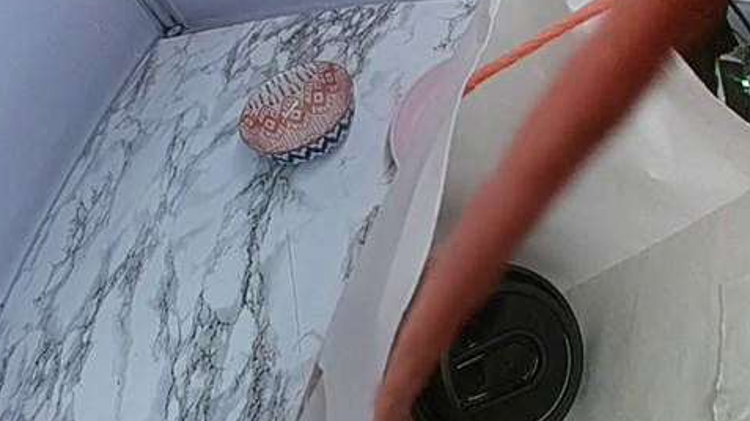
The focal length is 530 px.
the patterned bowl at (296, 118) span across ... 11.3 centimetres
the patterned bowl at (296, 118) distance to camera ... 52.7 centimetres
